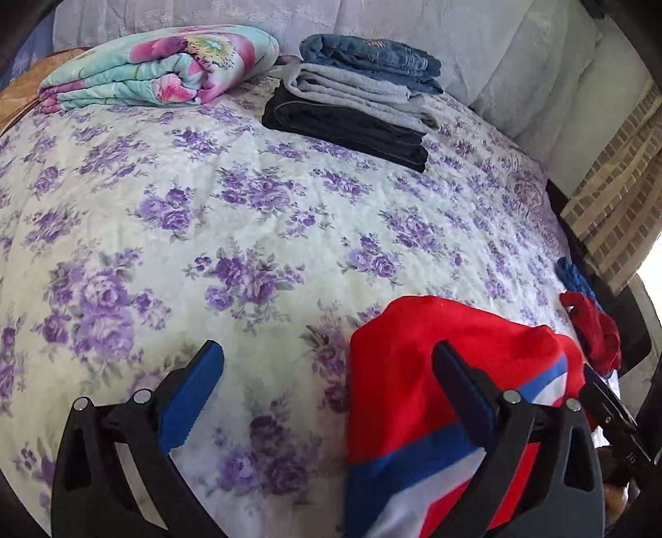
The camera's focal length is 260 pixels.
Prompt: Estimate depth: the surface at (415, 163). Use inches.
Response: 14.7 inches.

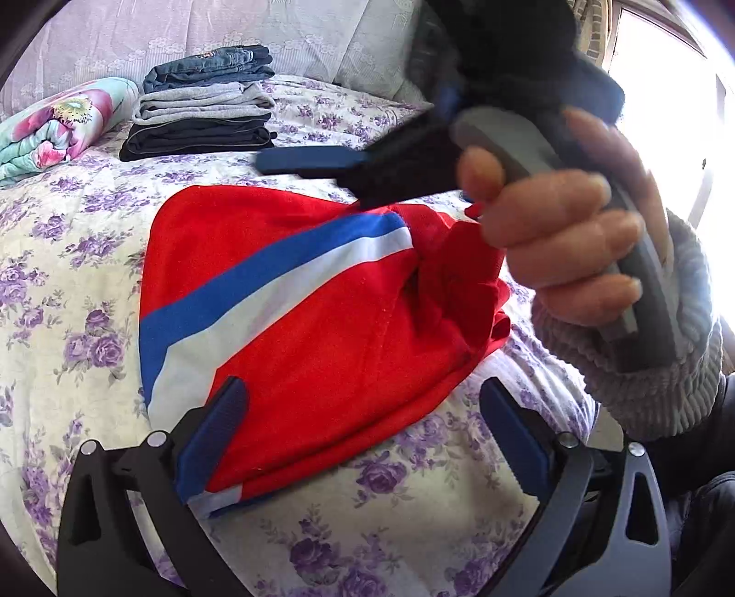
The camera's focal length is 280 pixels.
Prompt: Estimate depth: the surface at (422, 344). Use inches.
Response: 5.6 inches.

